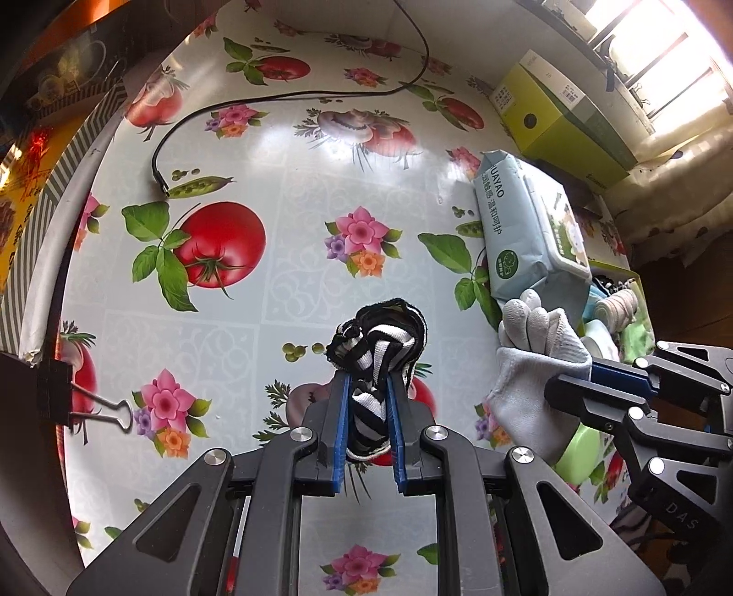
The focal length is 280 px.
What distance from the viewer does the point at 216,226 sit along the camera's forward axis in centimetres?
17.6

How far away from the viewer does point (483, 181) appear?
0.235 metres

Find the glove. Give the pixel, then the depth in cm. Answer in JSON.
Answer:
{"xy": [535, 357], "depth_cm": 11.7}

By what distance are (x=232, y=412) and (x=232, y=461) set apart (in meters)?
0.098

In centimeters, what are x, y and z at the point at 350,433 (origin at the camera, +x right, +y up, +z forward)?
(-0.6, -5.3, 11.0)

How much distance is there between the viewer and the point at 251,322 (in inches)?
6.66

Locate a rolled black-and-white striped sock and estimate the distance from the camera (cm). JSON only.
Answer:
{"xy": [380, 348], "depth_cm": 11.5}

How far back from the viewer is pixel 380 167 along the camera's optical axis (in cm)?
22.9

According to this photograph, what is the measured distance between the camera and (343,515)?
15.2cm

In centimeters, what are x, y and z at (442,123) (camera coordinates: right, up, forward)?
(9.4, 22.3, 28.0)

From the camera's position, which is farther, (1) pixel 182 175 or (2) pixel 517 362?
(1) pixel 182 175

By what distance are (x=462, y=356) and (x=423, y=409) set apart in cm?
12.2

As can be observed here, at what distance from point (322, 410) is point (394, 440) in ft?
0.092

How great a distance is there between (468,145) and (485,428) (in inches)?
11.97

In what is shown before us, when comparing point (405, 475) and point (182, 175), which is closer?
point (405, 475)

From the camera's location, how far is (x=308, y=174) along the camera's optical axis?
20.7 centimetres

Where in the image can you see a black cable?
[316, 92]

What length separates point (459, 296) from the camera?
0.712 ft

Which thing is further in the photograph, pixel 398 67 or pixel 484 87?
pixel 484 87

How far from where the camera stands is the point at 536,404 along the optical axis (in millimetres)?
119

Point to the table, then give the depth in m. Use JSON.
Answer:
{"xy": [284, 284], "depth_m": 0.181}
